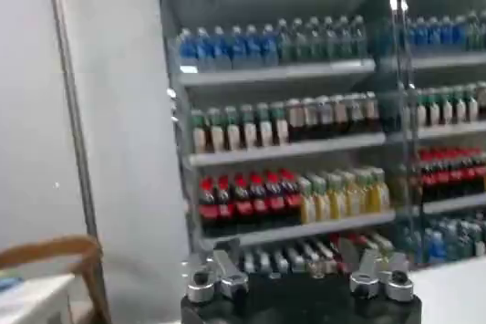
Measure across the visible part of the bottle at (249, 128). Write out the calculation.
Physical size ≈ 19.3 cm
Edge pixels: (248, 104), (250, 148)
Size in the image = √((250 - 248)² + (148 - 104)²) = 44 px
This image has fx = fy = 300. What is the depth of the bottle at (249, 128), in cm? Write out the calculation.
Distance = focal length · physical size / size in the image = 300 · 19.3 / 44 = 131.6 cm
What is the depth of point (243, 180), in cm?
135.8
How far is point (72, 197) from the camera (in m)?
1.717
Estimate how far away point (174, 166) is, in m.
1.779
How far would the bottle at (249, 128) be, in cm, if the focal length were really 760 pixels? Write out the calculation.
Distance = focal length · physical size / size in the image = 760 · 19.3 / 44 = 333.4 cm
